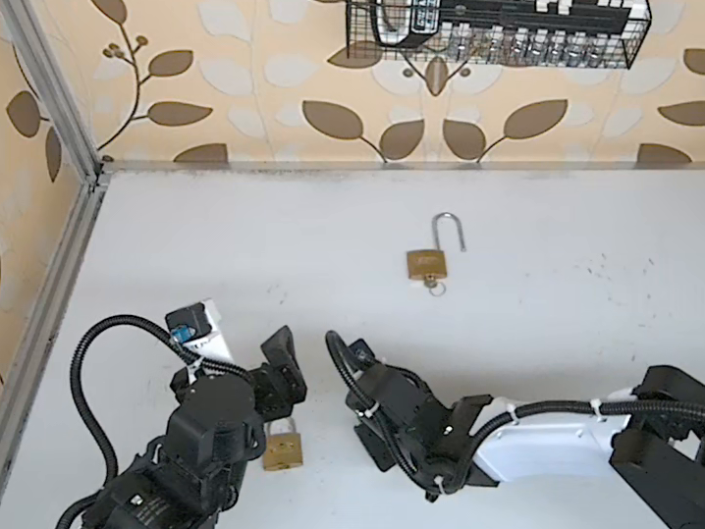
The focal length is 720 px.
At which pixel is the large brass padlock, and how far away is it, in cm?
(422, 261), 108.4 cm
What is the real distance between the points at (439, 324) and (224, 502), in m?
0.49
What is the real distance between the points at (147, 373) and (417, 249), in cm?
51.0
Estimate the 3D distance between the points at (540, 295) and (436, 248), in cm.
17.3
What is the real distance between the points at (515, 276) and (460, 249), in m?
0.10
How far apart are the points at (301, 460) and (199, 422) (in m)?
0.36
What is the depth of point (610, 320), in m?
1.04
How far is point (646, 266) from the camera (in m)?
1.10
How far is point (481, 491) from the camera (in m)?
0.68
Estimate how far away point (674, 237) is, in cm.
112.7
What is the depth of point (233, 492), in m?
0.62
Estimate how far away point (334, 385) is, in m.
0.70
